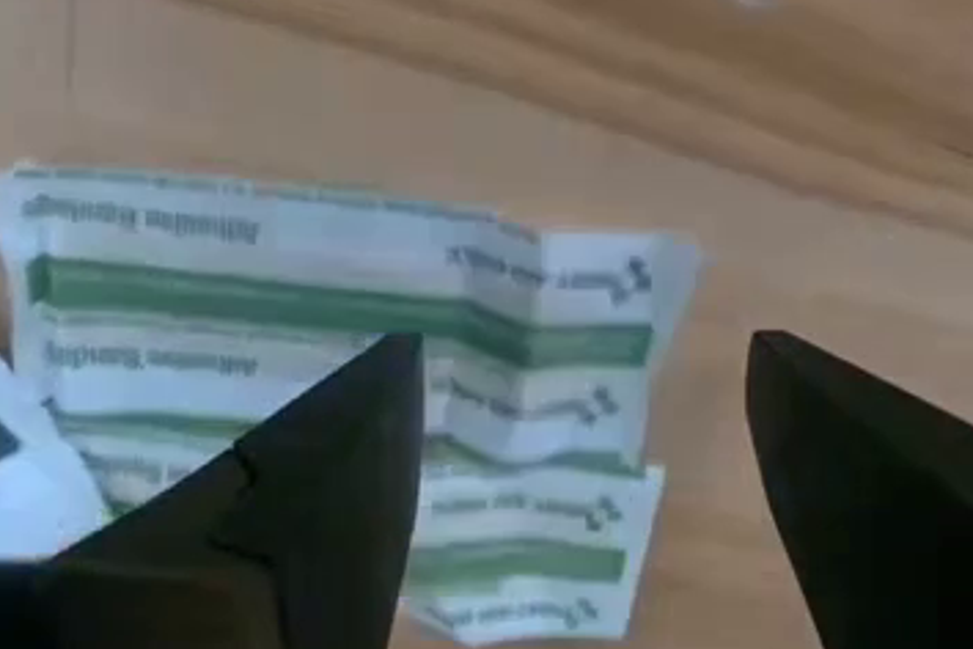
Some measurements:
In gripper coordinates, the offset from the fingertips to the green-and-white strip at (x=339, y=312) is 3.4 cm to the left, 0.0 cm up and 1.3 cm forward.
